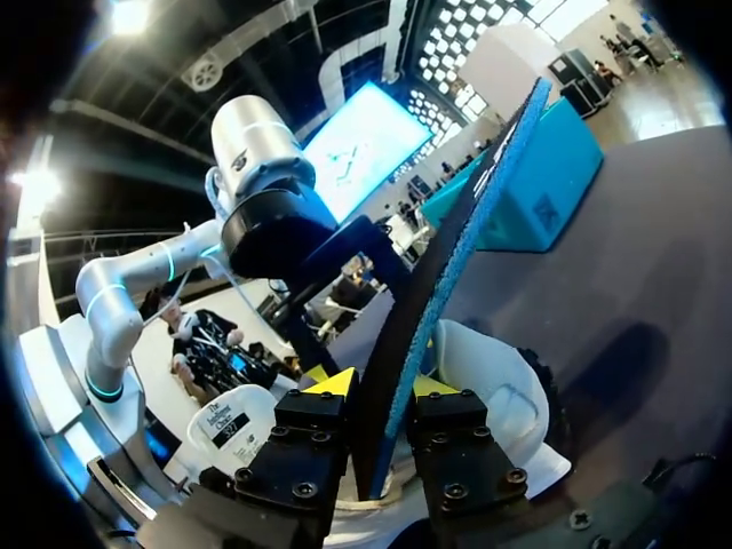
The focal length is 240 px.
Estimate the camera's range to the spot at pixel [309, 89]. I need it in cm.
About 390.9 centimetres.
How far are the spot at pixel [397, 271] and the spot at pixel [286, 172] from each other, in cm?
Approximately 14.1 centimetres.
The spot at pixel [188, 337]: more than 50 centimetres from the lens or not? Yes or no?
Yes
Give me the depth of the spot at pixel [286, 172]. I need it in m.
Around 0.199 metres.
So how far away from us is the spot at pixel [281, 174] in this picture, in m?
About 0.196 metres.
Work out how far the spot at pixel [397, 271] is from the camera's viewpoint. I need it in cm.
I'd say 18.2 centimetres.
